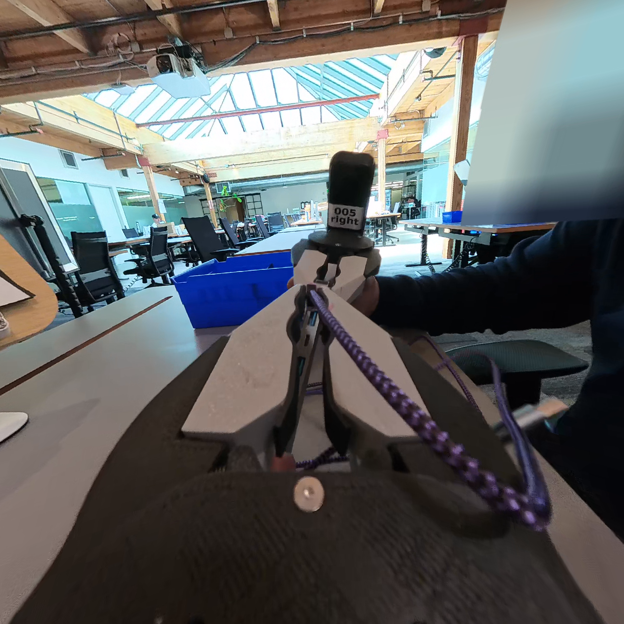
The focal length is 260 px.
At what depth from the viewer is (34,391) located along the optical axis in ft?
1.125

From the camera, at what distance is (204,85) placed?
132.76 inches

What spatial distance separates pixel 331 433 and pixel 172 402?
4.5 cm

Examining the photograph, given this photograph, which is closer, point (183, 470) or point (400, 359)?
point (183, 470)

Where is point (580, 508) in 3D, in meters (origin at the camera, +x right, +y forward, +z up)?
(0.161, 0.157, -0.118)

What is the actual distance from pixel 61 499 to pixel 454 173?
484.8 cm

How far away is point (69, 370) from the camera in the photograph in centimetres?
38.9

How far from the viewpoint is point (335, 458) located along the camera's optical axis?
0.203m

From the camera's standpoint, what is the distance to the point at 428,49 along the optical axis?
12.337 feet

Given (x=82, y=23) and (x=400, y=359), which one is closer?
(x=400, y=359)

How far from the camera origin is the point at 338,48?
344.7cm

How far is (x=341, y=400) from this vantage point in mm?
72

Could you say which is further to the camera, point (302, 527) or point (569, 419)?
point (569, 419)

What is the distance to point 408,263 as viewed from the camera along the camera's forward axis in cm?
429.4

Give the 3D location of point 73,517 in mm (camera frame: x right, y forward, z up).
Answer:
(-166, 182, -143)

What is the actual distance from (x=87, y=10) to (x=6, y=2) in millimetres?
764

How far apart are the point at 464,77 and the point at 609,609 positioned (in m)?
5.067
